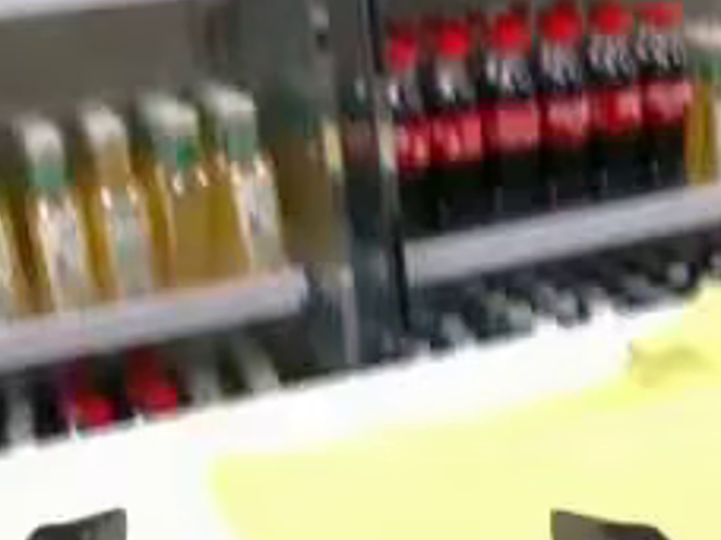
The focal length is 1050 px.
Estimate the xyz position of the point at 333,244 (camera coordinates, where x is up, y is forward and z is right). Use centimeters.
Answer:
(2.7, 111.0, -3.1)

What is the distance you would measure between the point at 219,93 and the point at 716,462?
2.611 ft

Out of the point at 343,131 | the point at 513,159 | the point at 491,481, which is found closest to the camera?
the point at 491,481

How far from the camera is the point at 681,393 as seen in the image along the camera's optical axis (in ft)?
1.96

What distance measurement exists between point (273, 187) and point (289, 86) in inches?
4.53

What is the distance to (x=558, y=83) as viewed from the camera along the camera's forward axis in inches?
49.84

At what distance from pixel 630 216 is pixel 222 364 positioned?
0.54m

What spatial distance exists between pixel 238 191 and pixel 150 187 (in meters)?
0.10

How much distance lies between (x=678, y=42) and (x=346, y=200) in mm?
505

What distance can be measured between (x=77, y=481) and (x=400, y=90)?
2.454 ft

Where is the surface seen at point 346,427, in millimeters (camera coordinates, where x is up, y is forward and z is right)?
(-89, 592, -9)

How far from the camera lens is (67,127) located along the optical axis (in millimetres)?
1125

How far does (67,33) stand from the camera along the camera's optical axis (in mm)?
1329

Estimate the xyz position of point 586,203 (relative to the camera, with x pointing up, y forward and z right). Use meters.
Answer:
(0.081, 1.307, 0.274)

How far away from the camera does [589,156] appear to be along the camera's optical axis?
130.8cm

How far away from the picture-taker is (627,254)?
5.209 ft

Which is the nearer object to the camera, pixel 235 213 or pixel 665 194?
pixel 235 213

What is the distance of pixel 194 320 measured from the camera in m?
1.13

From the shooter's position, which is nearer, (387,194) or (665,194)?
(387,194)

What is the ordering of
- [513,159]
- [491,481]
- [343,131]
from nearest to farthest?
[491,481], [343,131], [513,159]

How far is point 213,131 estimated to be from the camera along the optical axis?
1156 millimetres

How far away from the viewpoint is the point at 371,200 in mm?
1093

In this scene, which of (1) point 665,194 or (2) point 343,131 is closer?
(2) point 343,131
